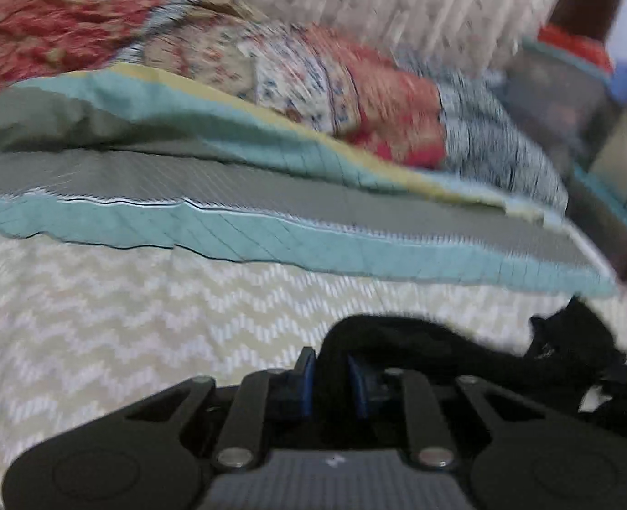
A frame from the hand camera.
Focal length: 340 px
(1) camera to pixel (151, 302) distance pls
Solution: 269 mm
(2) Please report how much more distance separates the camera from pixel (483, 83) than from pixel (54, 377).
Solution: 992 mm
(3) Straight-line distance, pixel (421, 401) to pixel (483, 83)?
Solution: 1506 mm
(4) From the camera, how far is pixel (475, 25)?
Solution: 1016 mm
